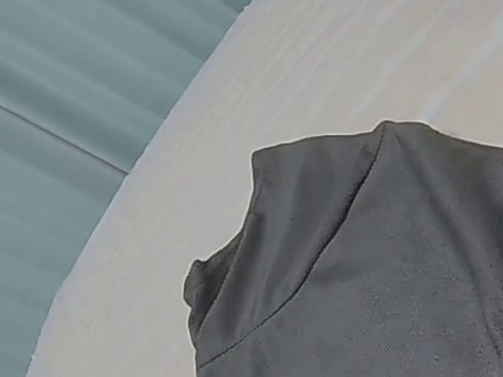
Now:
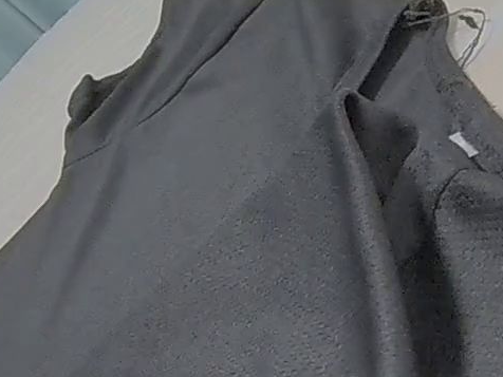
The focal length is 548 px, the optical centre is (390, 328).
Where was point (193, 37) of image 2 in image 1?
[302, 208]
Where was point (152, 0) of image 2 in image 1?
[233, 146]
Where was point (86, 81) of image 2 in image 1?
[196, 266]
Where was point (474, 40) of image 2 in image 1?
out of view
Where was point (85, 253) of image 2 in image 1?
out of view
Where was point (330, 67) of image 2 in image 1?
[494, 268]
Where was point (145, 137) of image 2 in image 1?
[282, 338]
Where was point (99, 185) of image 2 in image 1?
out of view
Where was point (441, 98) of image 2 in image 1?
out of view
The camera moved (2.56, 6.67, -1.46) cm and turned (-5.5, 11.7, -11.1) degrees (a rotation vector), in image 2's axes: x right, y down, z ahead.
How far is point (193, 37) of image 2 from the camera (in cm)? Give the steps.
In image 1: (302, 208)
Lens distortion: too large to triangulate
Depth ≈ 30.5 cm
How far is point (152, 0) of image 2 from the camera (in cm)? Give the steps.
In image 1: (233, 146)
Lens distortion: too large to triangulate
Depth ≈ 48.2 cm
